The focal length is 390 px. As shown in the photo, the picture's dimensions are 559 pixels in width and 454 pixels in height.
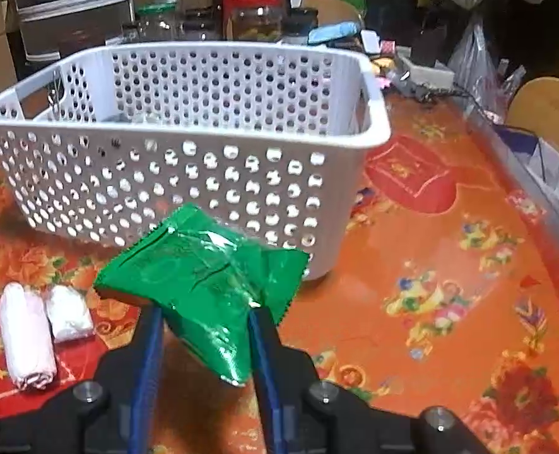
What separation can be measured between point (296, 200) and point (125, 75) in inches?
11.44

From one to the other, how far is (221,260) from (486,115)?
2.732 feet

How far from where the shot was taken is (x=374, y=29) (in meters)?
1.07

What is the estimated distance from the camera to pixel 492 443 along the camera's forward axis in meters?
0.19

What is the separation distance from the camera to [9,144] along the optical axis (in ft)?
0.74

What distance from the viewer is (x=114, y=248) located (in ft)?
0.99

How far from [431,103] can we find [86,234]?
57.3 cm

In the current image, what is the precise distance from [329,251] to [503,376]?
159 millimetres

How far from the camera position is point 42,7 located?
0.52 meters

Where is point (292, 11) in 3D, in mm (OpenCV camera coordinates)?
(44, -442, 717)

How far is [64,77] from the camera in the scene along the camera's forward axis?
1.088ft

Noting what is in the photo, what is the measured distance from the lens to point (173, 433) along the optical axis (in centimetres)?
19.0

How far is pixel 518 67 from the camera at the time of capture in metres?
0.77

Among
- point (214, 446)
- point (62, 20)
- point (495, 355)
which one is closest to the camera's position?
point (214, 446)

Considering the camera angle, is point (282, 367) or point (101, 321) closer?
point (282, 367)

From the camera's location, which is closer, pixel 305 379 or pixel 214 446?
pixel 305 379

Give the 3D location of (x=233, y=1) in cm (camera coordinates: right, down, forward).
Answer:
(-6.4, -39.2, 59.1)

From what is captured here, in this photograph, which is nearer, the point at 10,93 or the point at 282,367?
the point at 282,367

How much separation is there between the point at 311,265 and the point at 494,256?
18.9 cm

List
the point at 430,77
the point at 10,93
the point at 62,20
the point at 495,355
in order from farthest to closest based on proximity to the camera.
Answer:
the point at 430,77, the point at 62,20, the point at 10,93, the point at 495,355

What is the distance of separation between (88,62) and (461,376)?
457 mm

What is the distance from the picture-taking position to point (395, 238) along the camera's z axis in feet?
1.09

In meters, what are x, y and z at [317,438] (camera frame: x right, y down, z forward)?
(0.009, 0.042, 0.069)
